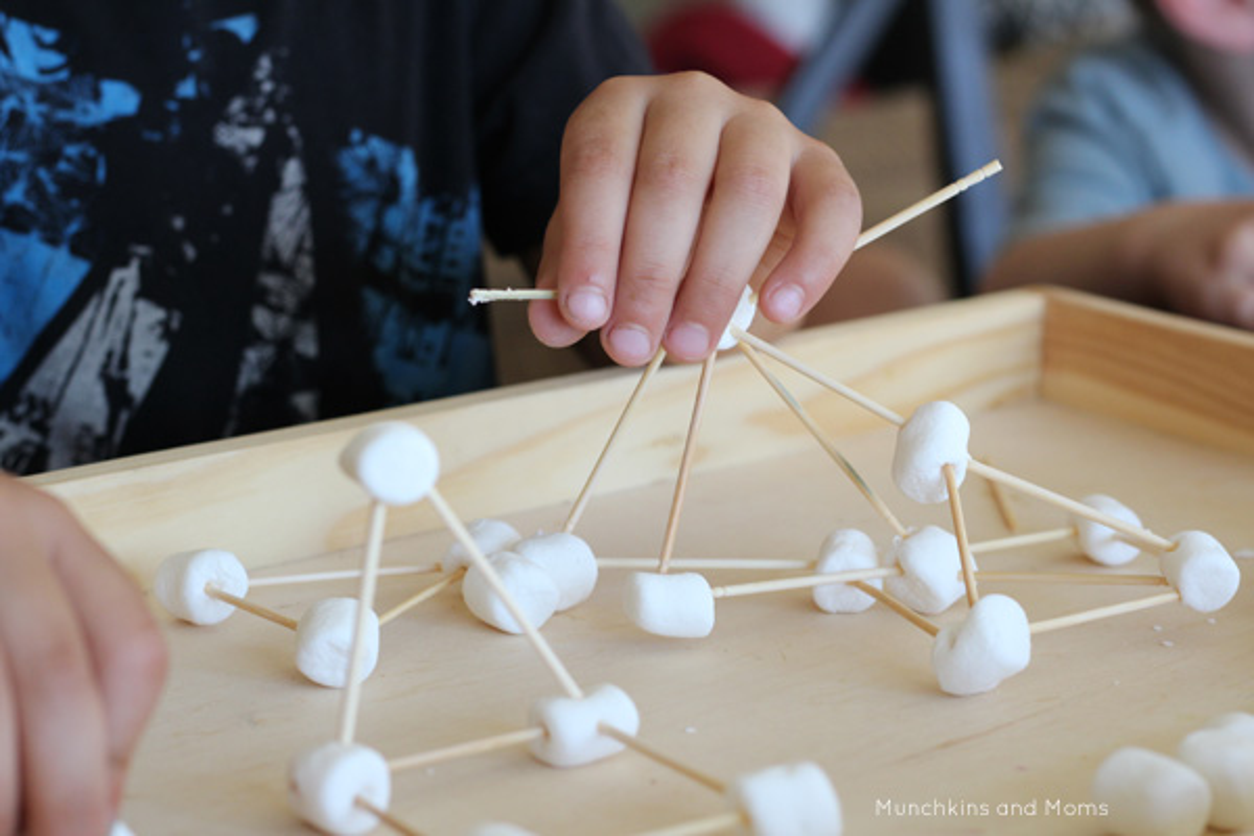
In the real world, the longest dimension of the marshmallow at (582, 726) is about 19 millimeters.
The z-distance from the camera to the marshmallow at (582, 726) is 333 millimeters.
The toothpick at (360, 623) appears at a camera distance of 326 millimeters.
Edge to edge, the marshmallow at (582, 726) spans 11 millimeters.
